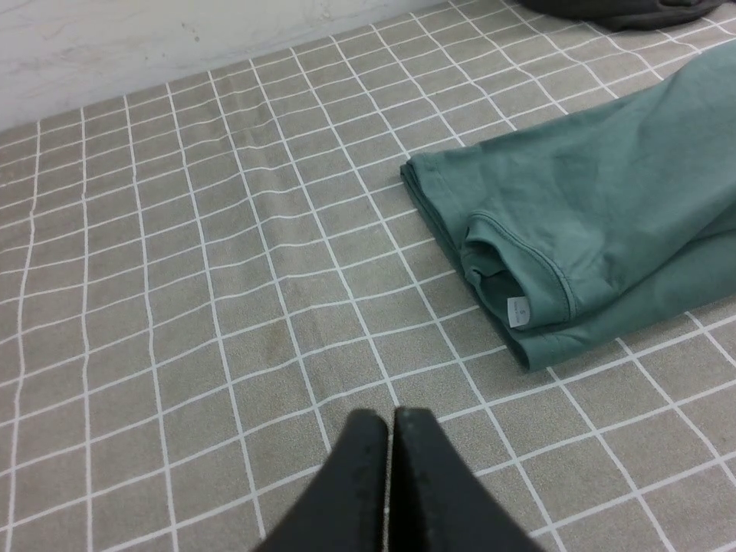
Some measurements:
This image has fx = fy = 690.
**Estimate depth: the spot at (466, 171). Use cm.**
54.8 centimetres

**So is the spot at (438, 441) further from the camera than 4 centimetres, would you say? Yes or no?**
Yes

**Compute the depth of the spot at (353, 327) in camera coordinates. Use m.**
0.464 metres

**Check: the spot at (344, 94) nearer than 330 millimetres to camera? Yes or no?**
No

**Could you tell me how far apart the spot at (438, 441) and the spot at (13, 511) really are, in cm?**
39.9 centimetres

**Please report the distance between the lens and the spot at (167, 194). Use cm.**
61.6 centimetres

